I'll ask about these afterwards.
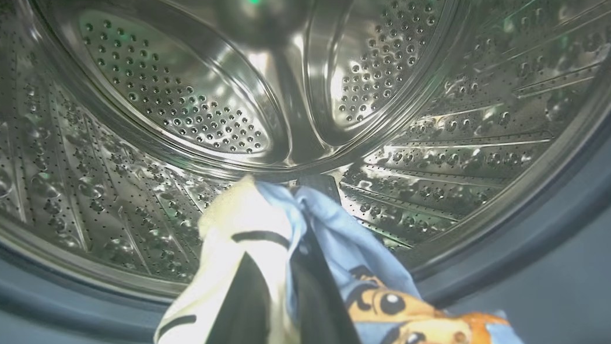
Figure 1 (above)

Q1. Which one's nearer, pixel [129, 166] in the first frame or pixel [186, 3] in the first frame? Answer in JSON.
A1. {"answer": "pixel [186, 3] in the first frame"}

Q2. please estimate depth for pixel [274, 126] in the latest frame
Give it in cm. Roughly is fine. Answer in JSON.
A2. {"answer_cm": 44}

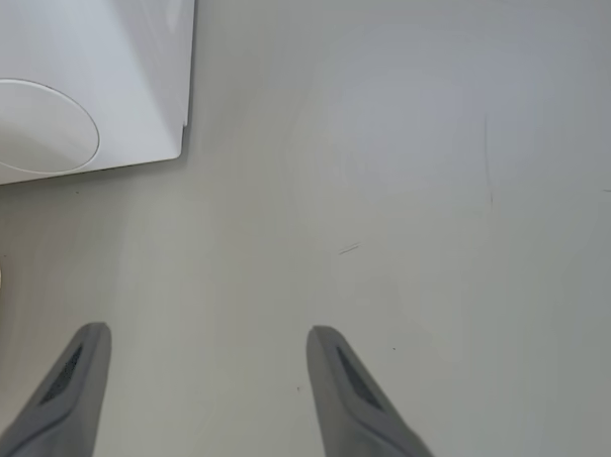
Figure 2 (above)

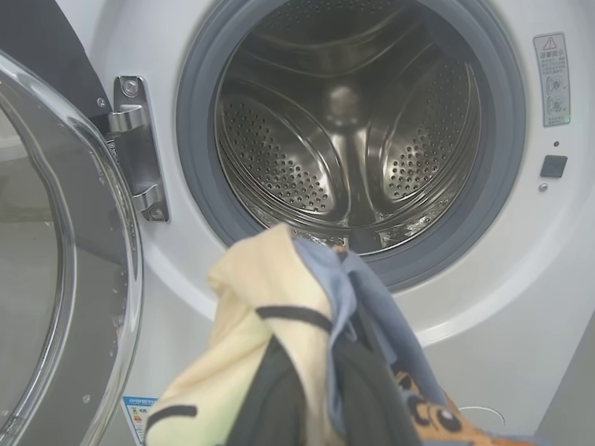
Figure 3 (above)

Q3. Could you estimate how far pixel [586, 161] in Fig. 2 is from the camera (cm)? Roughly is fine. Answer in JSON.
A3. {"answer_cm": 40}

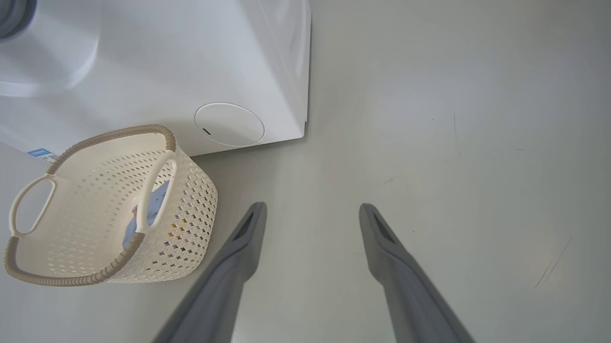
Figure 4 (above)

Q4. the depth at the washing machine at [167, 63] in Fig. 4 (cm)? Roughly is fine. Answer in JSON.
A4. {"answer_cm": 28}

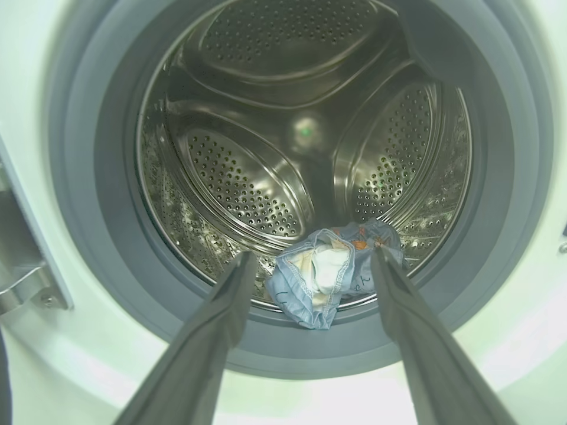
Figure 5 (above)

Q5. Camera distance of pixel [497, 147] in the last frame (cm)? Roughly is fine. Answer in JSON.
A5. {"answer_cm": 19}

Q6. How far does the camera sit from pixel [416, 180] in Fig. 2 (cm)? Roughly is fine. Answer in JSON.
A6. {"answer_cm": 40}

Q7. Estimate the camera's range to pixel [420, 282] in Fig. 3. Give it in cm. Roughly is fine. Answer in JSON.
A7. {"answer_cm": 45}

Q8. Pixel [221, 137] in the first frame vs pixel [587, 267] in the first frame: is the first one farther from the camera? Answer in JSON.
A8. {"answer": true}

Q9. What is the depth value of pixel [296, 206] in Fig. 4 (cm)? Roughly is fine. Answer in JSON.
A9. {"answer_cm": 37}

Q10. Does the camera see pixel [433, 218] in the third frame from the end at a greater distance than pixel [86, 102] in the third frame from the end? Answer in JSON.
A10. {"answer": true}

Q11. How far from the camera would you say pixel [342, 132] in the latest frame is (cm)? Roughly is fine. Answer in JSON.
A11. {"answer_cm": 52}

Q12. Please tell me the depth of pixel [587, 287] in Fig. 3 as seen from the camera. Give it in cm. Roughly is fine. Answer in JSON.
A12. {"answer_cm": 41}

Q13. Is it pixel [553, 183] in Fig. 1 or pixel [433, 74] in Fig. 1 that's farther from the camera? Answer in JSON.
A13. {"answer": "pixel [433, 74] in Fig. 1"}

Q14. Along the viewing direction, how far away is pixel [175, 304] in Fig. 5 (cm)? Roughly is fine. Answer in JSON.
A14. {"answer_cm": 26}

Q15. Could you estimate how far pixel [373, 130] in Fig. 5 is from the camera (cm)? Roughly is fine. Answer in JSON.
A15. {"answer_cm": 52}

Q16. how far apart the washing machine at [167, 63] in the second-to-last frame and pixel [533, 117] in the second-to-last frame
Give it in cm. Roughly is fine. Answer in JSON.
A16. {"answer_cm": 49}

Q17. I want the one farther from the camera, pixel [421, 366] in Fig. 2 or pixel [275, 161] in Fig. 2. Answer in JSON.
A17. {"answer": "pixel [275, 161] in Fig. 2"}

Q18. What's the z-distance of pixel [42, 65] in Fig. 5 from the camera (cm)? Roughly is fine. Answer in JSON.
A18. {"answer_cm": 17}

